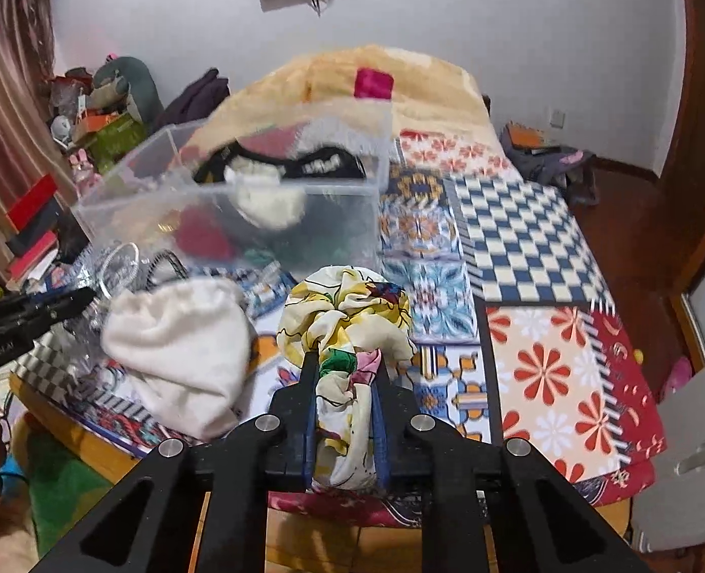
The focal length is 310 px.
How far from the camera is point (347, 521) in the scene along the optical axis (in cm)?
11.1

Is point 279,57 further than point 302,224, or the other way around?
point 279,57

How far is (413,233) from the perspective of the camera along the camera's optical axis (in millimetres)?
238

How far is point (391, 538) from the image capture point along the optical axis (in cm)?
10.5

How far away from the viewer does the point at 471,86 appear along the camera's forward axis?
0.610m

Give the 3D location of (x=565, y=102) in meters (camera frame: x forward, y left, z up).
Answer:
(1.125, -1.114, 0.945)

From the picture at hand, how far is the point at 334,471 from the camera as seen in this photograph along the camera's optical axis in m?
0.091

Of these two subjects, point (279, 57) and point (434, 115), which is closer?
point (434, 115)

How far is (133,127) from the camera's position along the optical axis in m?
1.243

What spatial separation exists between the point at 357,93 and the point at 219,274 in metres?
0.569

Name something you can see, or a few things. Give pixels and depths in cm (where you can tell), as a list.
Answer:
- white drawstring pouch (182,347): 15.3 cm
- white cabinet (704,449)
- patchwork quilt (526,236): 23.1 cm

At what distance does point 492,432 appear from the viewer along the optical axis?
0.450 ft

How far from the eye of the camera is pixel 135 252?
0.194m

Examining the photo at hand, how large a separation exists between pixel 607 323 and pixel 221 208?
10.77 inches

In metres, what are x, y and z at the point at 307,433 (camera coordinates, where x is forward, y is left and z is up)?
(0.073, 0.011, -0.037)

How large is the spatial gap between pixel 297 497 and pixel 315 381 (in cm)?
6.9

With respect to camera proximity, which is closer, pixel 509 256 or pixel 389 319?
pixel 389 319

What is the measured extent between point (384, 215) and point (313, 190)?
10.8 cm
